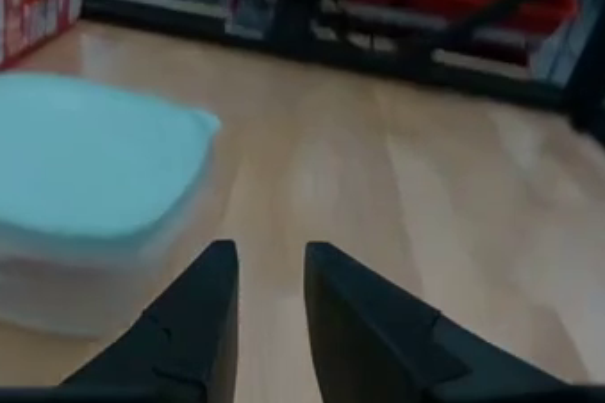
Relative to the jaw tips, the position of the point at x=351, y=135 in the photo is higher.
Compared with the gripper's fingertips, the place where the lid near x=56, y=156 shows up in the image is higher.
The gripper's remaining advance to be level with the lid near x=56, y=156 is 0.179 m.
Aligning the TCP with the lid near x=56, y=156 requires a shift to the left.
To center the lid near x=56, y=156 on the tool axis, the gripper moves 0.093 m to the left and 0.037 m down.
